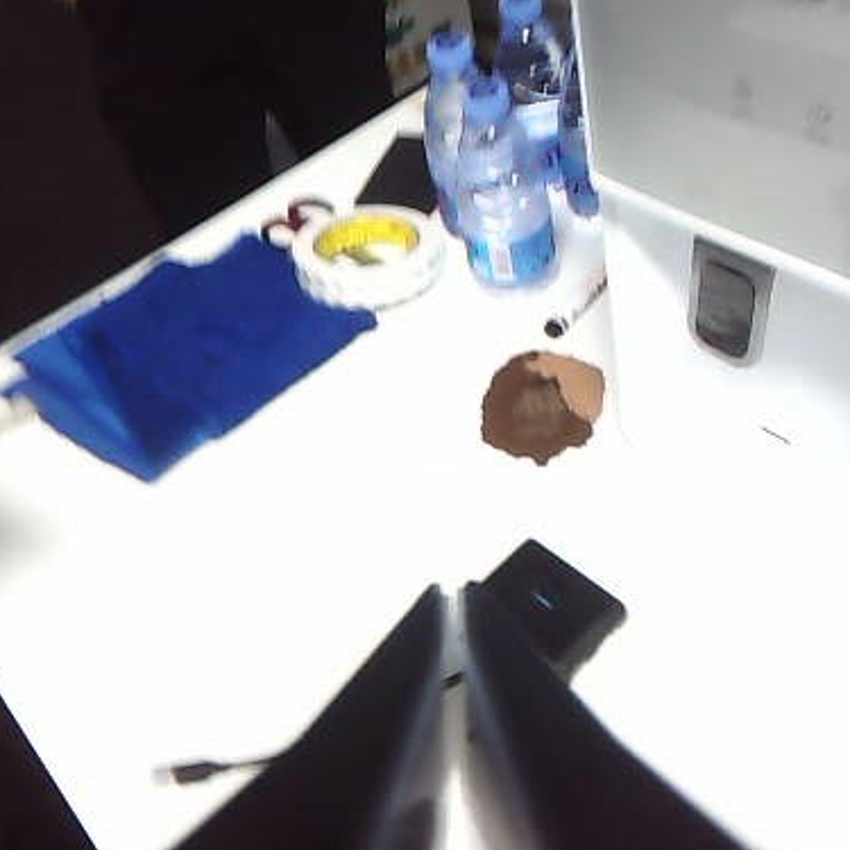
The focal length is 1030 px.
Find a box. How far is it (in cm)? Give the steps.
Location: (547, 604)
Opposite edges: (509, 558), (598, 646)
Span in pixels = sqrt((598 - 509)**2 + (646 - 558)**2) = 125 px
True span ~ 6.7 cm
Distance from the camera = focal length * true span / span in pixels = 1030 * 6.7 / 125 = 55.2 cm
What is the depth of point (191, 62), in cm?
121.2
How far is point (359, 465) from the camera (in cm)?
66.7
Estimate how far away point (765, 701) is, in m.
0.508
